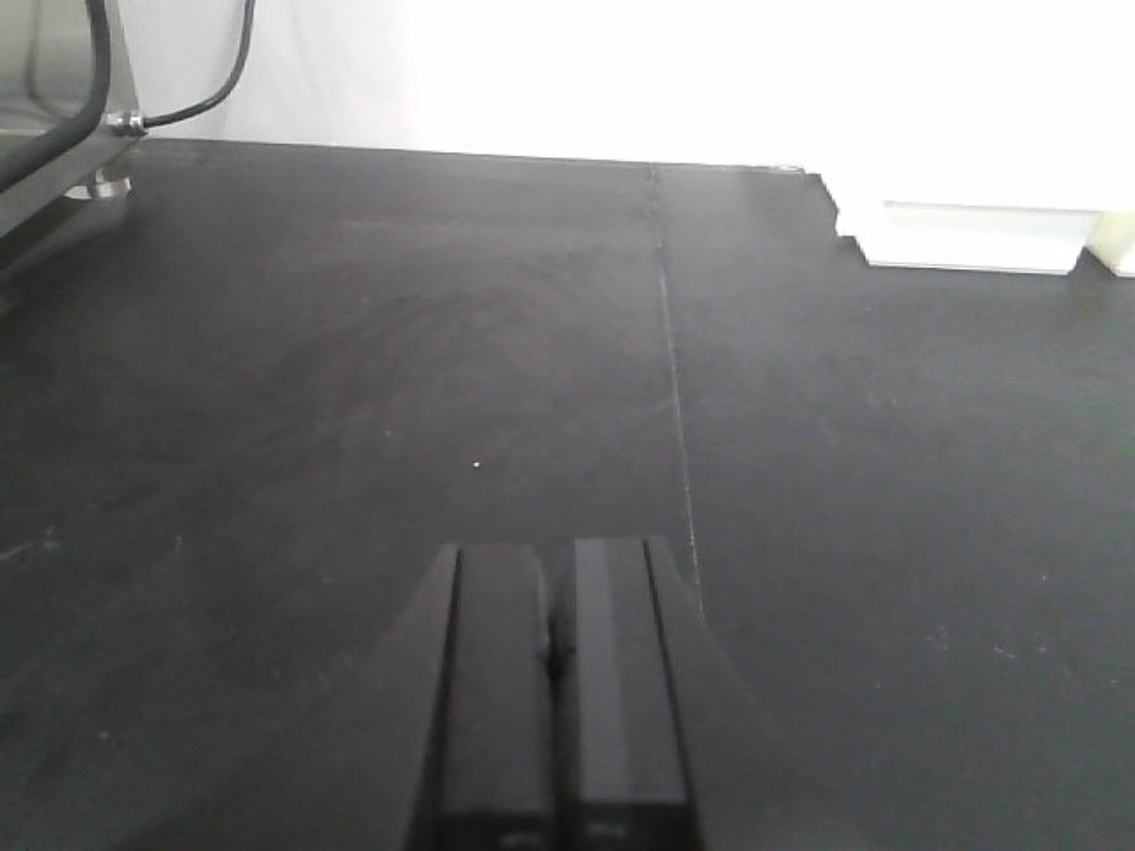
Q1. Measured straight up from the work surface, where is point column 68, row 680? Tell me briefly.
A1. Its height is 0.0 centimetres.

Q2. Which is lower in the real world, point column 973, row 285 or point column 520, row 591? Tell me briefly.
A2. Point column 973, row 285 is lower.

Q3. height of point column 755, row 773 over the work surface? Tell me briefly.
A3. It's 17.3 centimetres up.

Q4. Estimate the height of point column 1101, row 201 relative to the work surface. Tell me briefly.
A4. It's 5.7 centimetres up.

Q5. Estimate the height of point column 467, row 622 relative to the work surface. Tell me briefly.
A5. Its height is 16.5 centimetres.

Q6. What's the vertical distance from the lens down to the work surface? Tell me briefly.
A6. It's 23.8 centimetres up.

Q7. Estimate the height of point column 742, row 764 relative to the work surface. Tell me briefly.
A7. It's 17.3 centimetres up.

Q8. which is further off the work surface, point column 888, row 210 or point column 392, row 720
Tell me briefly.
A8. Point column 392, row 720 is higher.

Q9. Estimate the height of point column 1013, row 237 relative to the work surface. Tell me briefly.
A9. Its height is 2.7 centimetres.

